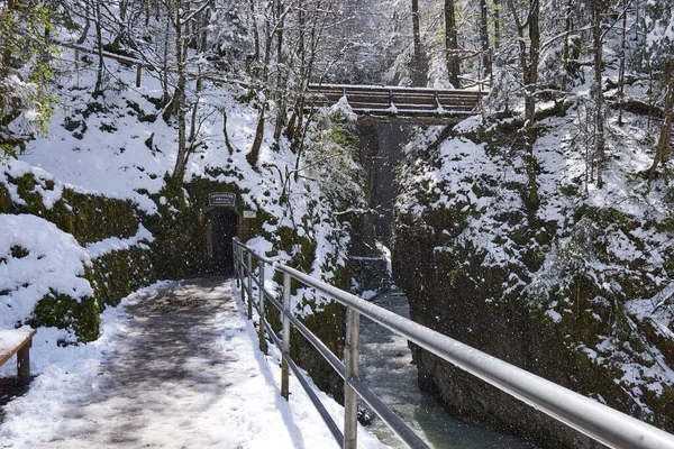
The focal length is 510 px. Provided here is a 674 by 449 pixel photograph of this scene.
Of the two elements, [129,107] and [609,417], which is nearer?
[609,417]

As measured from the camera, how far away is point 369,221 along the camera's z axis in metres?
31.1

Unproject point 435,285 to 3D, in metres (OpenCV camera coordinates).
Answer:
(3.29, 2.05, 17.02)

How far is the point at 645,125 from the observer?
16406 mm

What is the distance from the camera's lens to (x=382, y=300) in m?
28.1

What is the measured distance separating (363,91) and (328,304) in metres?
11.1

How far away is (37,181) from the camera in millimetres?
9234

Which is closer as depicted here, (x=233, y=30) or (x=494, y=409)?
(x=494, y=409)

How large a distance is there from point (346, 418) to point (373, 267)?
2805cm

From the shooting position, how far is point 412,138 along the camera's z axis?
2361 centimetres

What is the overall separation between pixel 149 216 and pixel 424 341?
1649cm

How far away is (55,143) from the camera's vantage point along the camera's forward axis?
57.2 ft

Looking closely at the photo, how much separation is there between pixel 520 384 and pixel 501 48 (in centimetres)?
1827

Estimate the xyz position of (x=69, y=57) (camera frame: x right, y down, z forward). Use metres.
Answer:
(-12.08, -7.52, 22.91)

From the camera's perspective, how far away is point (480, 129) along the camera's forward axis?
19.0 m

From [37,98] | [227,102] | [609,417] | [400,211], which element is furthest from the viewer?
[227,102]

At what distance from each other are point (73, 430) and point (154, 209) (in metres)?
13.4

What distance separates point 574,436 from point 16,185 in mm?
12553

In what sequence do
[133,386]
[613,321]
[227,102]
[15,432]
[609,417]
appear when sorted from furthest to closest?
[227,102] > [613,321] > [133,386] > [15,432] > [609,417]

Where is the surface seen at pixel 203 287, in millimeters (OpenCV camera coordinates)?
(-3940, 1879, 15039)

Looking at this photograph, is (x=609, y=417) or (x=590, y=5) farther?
(x=590, y=5)

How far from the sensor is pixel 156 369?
664cm

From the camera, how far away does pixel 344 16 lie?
120 ft
